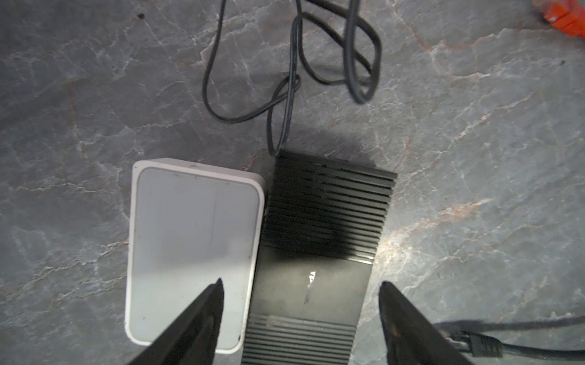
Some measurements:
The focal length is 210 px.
Question: Tell me the x, y, z offset in centimetres from the gripper's fingertips to the switch, along camera axes x right, y down, z forward.
Answer: (1.4, -3.1, 1.9)

